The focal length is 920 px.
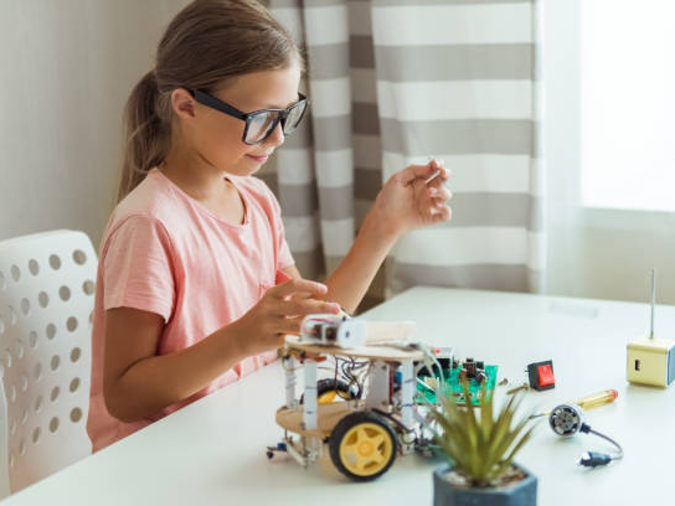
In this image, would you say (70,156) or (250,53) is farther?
(70,156)

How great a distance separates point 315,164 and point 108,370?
2.80 ft

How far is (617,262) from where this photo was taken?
5.86ft

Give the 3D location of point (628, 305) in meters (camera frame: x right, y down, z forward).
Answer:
(0.50, 0.09, 1.60)

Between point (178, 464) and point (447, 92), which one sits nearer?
point (178, 464)

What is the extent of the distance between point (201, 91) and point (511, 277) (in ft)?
2.67

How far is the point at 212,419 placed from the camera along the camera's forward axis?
1.12 m

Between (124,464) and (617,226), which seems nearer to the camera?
(124,464)

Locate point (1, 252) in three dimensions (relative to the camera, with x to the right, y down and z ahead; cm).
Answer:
(-50, 0, 138)

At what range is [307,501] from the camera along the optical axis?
2.95 ft

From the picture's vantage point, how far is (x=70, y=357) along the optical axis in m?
1.50

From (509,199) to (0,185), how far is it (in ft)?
3.32

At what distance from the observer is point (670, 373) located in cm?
121

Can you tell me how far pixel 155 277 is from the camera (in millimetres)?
1215

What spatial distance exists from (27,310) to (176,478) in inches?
22.3

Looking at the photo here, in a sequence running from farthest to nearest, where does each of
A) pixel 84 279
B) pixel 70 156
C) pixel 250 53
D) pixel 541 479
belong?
pixel 70 156, pixel 84 279, pixel 250 53, pixel 541 479

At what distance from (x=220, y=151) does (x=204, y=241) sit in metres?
0.13

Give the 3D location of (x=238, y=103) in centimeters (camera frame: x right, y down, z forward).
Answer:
(-13, -20, 124)

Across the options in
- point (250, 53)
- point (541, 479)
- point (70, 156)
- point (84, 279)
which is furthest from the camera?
point (70, 156)

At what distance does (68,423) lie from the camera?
4.89 feet

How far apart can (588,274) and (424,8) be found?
61cm

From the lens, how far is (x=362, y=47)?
193 cm

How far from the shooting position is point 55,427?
1477mm
